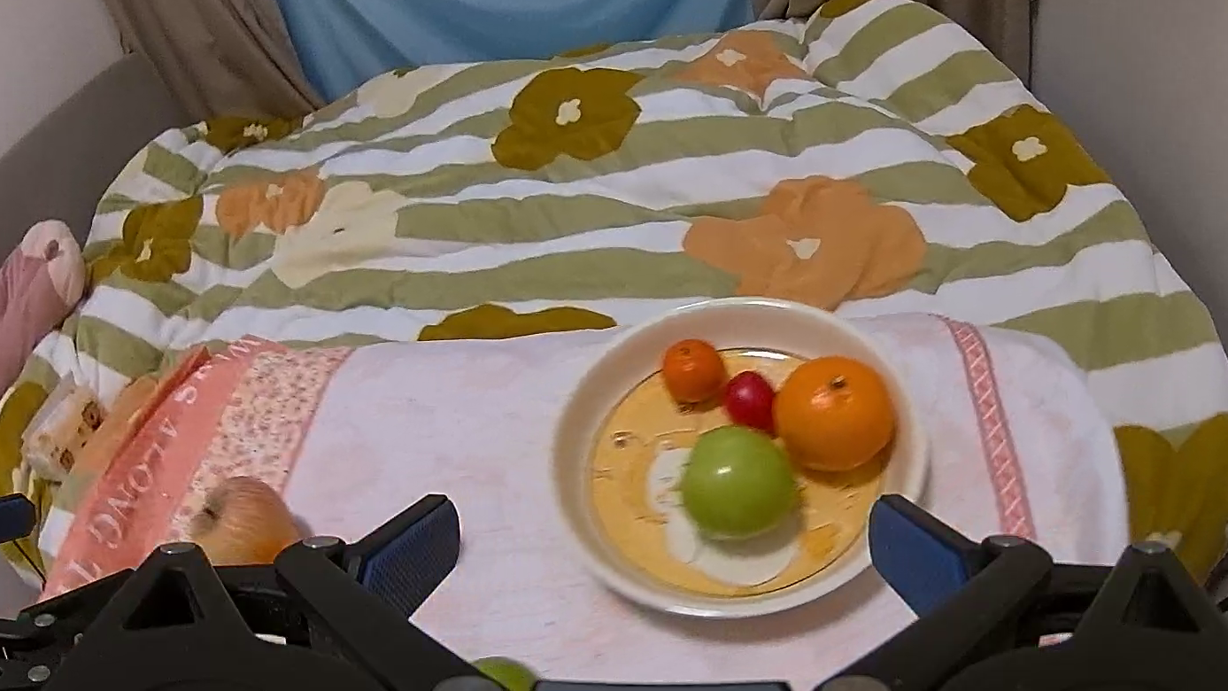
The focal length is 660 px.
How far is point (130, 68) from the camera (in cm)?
116.5
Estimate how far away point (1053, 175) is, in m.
0.730
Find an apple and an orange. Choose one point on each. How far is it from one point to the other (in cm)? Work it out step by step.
Apple: at (739, 486), depth ≈ 30.4 cm
Orange: at (833, 410), depth ≈ 31.7 cm
Offset in the image plane ≈ 5.9 cm
Depth offset = 31.7 − 30.4 = 1.3 cm
Straight-line distance = √(offset in the image plane² + depth offset²) = √(5.9² + 1.3²) = 6.0 cm
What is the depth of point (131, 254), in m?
0.966
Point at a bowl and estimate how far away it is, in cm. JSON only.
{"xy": [739, 322], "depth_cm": 41.0}
